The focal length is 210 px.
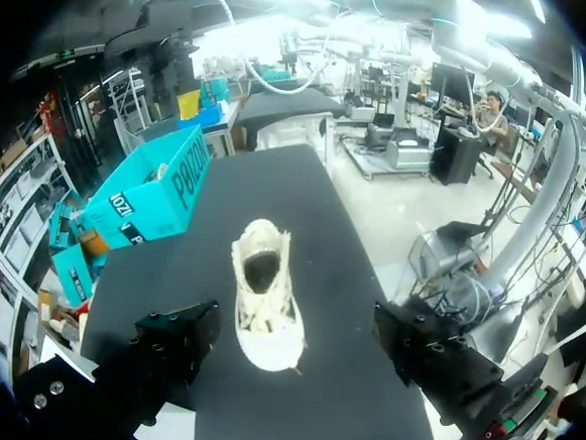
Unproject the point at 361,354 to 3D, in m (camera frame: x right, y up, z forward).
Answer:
(0.100, -0.196, 0.255)

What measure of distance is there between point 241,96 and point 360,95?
2201 millimetres

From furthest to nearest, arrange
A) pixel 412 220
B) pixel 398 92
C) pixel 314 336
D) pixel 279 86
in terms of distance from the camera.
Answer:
pixel 279 86 > pixel 398 92 > pixel 412 220 > pixel 314 336

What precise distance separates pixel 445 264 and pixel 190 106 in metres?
1.09

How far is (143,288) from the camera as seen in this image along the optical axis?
0.36 metres

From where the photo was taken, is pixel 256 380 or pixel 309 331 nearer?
pixel 256 380

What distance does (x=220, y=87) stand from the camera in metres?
1.58

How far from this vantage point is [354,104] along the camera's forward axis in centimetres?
279.4

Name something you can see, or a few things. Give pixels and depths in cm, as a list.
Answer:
- shoe (266, 303): 25.2 cm

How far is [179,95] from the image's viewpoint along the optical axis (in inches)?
7.39

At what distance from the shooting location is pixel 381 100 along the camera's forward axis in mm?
3055

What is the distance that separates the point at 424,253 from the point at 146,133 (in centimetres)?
201.5

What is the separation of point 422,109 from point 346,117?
2283mm

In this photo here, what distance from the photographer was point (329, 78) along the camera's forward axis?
12.759 ft

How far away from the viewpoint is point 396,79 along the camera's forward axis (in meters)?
1.62

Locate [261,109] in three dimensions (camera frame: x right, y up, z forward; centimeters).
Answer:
(-22.0, 77.9, 135.0)

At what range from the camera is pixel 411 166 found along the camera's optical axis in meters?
1.78

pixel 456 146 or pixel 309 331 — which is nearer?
pixel 309 331
